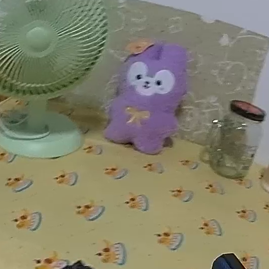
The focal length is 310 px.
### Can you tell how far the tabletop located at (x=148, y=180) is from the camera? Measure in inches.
20.4 inches.

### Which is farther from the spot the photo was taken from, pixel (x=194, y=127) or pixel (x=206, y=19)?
Pixel (x=194, y=127).

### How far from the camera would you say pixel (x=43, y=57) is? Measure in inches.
15.9 inches.

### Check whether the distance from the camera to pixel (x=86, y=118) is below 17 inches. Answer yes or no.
No.

